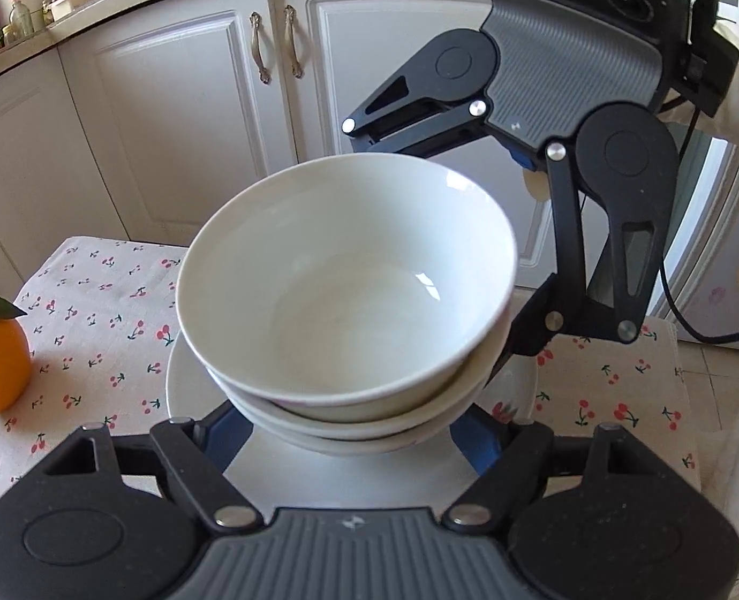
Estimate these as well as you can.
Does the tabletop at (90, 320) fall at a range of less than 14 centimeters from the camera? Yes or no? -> no
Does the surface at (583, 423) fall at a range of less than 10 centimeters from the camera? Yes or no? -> no
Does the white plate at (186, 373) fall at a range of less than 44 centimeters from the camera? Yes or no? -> yes
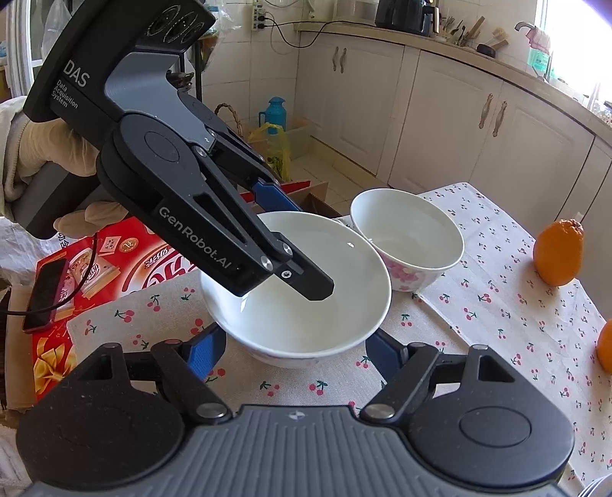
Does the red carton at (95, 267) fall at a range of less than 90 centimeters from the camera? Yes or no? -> yes
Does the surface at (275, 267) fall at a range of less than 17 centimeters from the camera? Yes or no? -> yes
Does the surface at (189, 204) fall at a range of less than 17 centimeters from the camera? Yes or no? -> yes
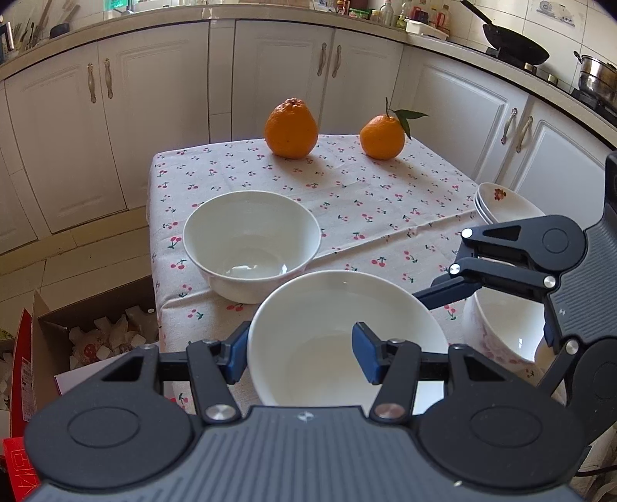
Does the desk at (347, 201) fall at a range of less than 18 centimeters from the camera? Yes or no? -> no
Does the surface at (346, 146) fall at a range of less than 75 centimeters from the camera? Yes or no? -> yes
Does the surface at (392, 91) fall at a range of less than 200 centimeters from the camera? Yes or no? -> yes
